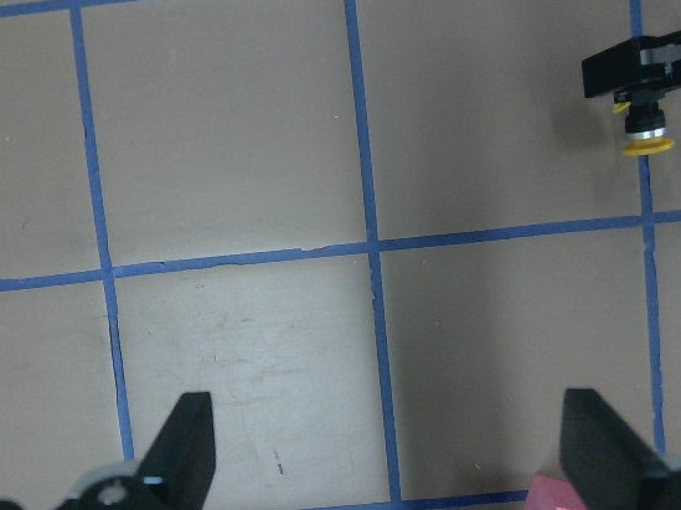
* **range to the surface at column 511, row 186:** 50.4cm
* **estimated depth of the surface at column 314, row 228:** 50.8cm
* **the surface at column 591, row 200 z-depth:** 50.3cm
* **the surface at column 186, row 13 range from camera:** 50.7cm
